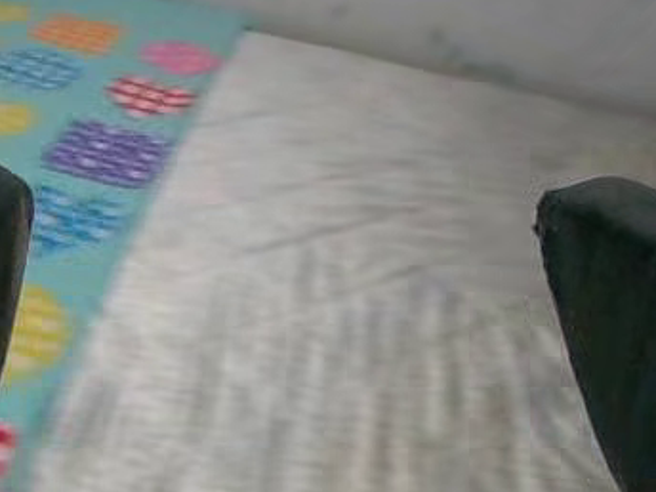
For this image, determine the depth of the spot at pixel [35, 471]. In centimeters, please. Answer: 52.9 centimeters.
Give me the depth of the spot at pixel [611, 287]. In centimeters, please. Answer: 9.2 centimeters.
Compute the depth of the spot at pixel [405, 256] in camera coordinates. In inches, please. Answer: 34.1 inches.
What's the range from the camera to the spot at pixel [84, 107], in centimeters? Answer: 95.6 centimeters.
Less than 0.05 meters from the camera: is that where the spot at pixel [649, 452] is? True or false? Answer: False.
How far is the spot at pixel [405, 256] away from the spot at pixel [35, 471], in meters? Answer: 0.461 meters.
